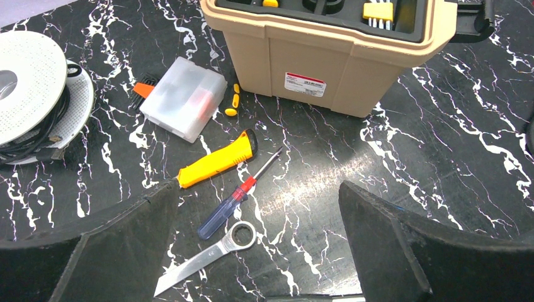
Quick one: is the blue-handled screwdriver at (x=235, y=198) leftward of the tool tip? Return JSON.

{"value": true}

Is the steel wrench at (x=208, y=255) on the gripper's right or left side? Return JSON.

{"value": "left"}

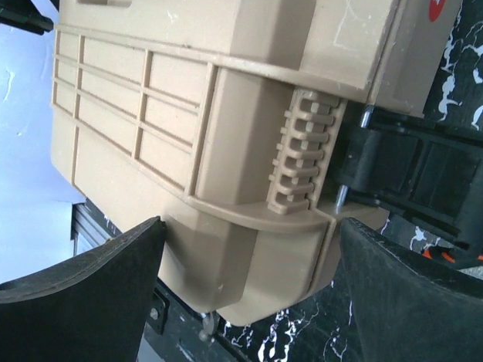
Quick one: is the black latch at (x=422, y=173) leftward of the tool tip? Return JSON.

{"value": false}

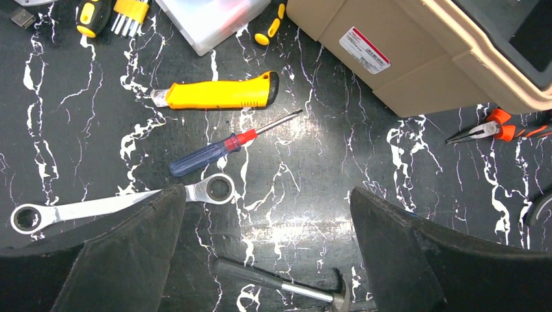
Quick one: is the small hammer leftward of the tool tip? Return JSON.

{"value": false}

